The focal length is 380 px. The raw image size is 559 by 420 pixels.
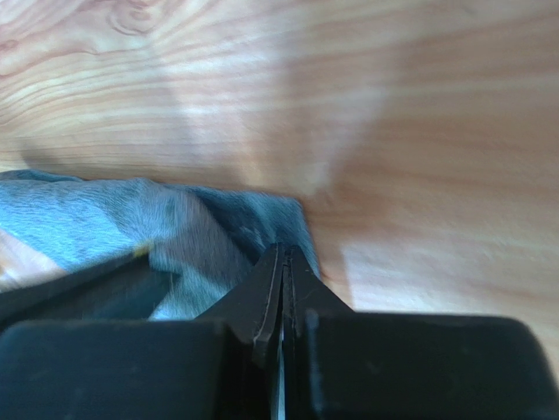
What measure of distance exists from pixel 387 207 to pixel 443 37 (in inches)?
2.03

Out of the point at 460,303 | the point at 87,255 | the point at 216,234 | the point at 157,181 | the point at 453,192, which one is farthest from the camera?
the point at 87,255

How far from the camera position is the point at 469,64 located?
0.085 meters

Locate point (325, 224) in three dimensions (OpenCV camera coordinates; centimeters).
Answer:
(1.7, 0.5, 13.8)

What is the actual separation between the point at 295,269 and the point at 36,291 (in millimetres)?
76

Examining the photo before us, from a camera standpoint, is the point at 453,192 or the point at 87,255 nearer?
the point at 453,192

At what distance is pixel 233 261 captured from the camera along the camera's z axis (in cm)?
15.6

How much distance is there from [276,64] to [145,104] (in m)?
0.070

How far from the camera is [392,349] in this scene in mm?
32

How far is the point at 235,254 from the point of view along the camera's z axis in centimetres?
15.8

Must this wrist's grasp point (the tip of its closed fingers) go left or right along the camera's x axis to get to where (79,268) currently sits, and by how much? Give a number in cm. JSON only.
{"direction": "left", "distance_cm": 6.5}

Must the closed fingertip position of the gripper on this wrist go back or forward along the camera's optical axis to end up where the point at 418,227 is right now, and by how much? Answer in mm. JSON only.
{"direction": "back", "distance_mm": 33}

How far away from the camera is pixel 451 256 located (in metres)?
0.116

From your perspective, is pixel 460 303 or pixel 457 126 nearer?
pixel 457 126

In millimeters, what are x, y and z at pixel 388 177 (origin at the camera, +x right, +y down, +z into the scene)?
(33, -10, 113)

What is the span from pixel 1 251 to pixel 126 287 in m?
0.458

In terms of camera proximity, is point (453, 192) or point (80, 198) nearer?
point (453, 192)

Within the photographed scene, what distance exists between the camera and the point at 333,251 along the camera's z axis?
14.4cm

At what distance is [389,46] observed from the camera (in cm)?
9.2

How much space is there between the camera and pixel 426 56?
8.9 centimetres

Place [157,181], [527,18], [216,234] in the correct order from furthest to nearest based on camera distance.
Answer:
[157,181], [216,234], [527,18]

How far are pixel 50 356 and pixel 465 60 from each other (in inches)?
3.70

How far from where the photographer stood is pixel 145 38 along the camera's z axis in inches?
5.33

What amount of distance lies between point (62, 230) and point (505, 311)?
21.8 centimetres

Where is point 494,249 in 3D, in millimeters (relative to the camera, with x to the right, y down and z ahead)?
(62, 11, 107)

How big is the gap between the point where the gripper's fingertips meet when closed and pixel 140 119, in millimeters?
85

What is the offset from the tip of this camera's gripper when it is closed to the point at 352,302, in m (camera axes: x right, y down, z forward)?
(0.029, 0.021, 0.005)
